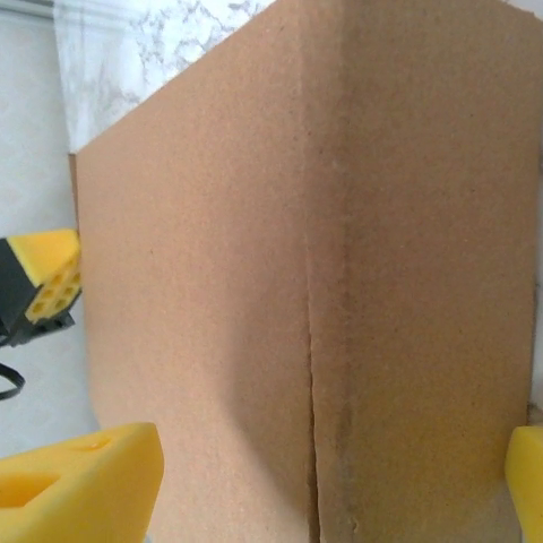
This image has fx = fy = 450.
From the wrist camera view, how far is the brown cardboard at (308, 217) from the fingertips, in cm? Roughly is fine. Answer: Around 5 cm to the brown cardboard at (308, 217).
